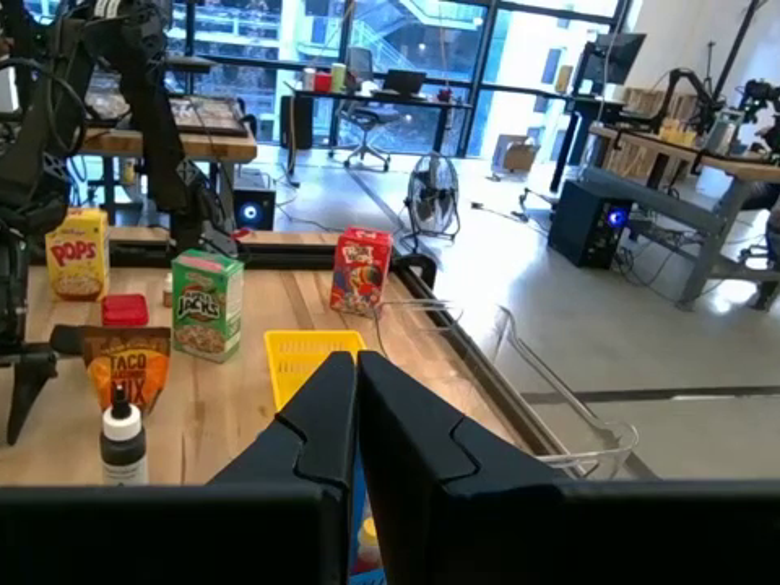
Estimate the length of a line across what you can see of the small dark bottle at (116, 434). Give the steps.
Real size ≈ 3.0 cm
Edge pixels: (101, 436), (143, 433)
Size in the image = √((143 − 101)² + (436 − 433)²) = 42 px
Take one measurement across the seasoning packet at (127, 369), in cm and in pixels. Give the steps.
Real size ≈ 7.1 cm
Edge pixels: (87, 368), (167, 370)
Size in the image = √((167 − 87)² + (370 − 368)²) = 80 px
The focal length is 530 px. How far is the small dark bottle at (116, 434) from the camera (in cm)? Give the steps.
Distance = focal length × real size ÷ size in the image = 530 × 3.0 ÷ 42 = 37.9 cm
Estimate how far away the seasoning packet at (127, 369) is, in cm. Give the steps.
Distance = focal length × real size ÷ size in the image = 530 × 7.1 ÷ 80 = 47.0 cm
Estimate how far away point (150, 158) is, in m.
0.750
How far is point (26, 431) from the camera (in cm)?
50.2
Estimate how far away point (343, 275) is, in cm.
75.9
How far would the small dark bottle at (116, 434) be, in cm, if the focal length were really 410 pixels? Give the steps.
Distance = focal length × real size ÷ size in the image = 410 × 3.0 ÷ 42 = 29.3 cm
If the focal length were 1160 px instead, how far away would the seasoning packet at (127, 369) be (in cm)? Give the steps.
Distance = focal length × real size ÷ size in the image = 1160 × 7.1 ÷ 80 = 103.0 cm
